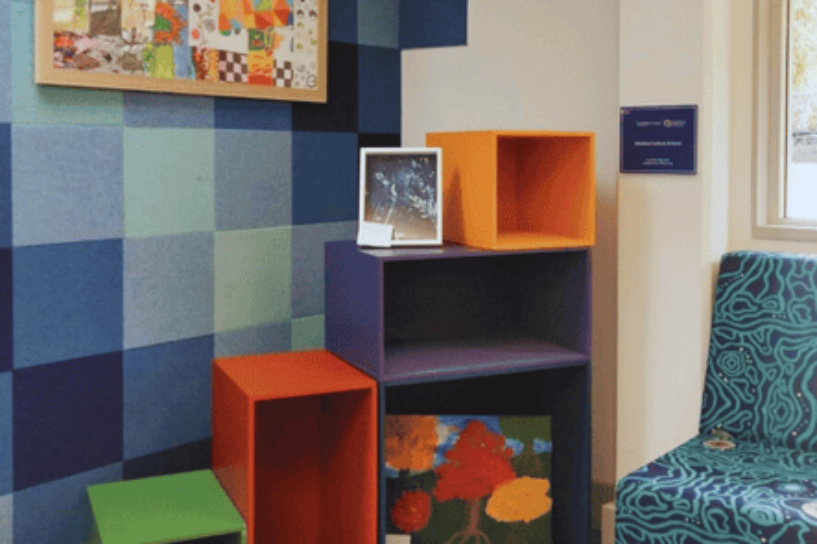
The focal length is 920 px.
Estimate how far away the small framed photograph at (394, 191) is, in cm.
247.1
